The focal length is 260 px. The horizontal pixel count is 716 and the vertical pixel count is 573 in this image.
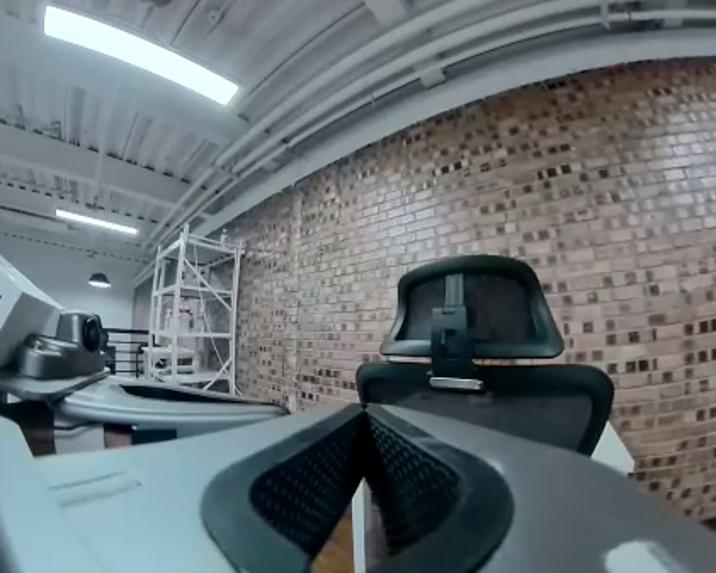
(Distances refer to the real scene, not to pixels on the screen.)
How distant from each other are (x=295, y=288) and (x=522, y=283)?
5.584ft

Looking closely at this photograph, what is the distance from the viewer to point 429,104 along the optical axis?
141.4 centimetres

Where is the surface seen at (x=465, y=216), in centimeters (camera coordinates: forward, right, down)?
(122.4, 54.9, -35.6)

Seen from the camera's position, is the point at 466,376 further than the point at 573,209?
No

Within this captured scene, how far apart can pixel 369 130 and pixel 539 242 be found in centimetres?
137.7

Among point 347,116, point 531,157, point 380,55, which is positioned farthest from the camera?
point 347,116

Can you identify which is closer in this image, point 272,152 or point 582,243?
point 582,243

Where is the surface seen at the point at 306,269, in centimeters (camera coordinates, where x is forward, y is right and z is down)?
(187.4, -37.7, -12.4)

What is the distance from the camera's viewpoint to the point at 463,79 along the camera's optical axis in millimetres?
1282

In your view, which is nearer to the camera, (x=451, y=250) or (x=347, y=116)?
(x=451, y=250)

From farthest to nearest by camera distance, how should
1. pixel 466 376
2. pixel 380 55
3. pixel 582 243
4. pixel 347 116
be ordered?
1. pixel 347 116
2. pixel 380 55
3. pixel 582 243
4. pixel 466 376

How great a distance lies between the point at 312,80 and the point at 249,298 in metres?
1.853

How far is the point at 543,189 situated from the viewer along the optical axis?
999 mm

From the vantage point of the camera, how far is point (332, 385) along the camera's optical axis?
1593mm

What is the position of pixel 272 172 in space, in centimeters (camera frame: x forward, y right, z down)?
(236.7, -85.7, -113.1)

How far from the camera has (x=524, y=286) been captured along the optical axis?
1.315ft

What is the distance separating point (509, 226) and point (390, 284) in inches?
27.29

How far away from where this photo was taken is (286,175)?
2.209m

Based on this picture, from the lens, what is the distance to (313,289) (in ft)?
5.899

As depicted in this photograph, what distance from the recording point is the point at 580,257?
0.881 m

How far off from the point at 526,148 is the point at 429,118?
65.8 cm

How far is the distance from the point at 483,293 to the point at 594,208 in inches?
38.82

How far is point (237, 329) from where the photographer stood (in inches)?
93.50
